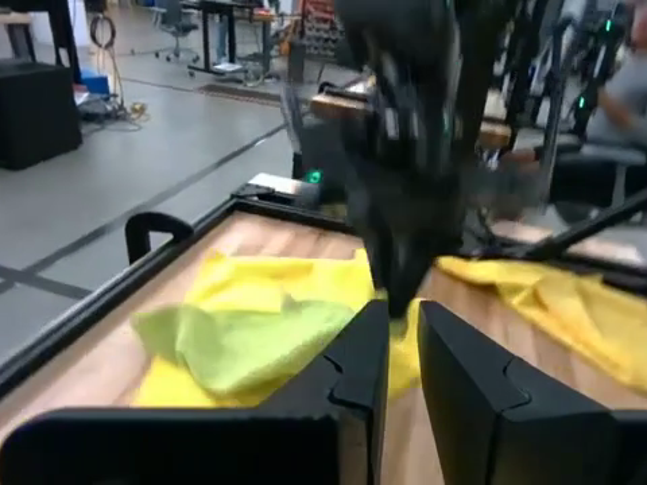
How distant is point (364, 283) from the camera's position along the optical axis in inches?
22.80

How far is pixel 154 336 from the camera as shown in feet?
1.576

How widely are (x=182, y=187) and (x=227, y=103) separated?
7.356 feet

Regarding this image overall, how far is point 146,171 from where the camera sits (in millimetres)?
3160

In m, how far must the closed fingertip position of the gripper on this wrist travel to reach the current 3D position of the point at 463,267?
0.559

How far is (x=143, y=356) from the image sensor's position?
47.4 cm

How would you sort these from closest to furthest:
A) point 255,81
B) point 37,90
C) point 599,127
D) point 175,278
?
point 175,278 < point 599,127 < point 37,90 < point 255,81

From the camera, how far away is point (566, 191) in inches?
75.13

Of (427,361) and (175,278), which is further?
(175,278)

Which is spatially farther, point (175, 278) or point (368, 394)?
point (175, 278)

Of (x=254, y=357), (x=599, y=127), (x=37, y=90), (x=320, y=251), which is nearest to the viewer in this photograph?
(x=254, y=357)

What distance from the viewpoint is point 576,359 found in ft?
1.625

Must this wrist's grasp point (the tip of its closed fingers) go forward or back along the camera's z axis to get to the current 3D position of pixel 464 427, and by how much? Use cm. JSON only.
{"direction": "back", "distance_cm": 3.9}

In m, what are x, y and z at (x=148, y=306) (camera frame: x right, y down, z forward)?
(-0.206, 0.077, 0.544)

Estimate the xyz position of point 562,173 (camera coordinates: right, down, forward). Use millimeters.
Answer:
(1086, -316, 1874)

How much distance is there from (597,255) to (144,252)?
2.377 feet

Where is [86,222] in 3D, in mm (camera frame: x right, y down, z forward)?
(-1265, -105, 2489)

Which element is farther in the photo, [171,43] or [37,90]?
[171,43]

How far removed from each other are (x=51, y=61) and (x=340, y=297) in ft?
14.080

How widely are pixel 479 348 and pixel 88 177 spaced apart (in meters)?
3.342

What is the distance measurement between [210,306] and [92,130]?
12.758ft

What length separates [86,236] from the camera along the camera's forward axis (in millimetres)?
2363

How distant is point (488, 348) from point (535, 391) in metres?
0.016

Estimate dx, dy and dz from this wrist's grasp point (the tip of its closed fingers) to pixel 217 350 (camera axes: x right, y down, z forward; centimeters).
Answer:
(-12.7, 9.0, 34.6)

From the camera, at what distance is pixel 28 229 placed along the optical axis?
7.844 feet

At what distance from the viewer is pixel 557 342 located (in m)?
0.520

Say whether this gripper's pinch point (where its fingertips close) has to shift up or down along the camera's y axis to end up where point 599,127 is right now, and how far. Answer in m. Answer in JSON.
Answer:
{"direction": "up", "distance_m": 0.533}
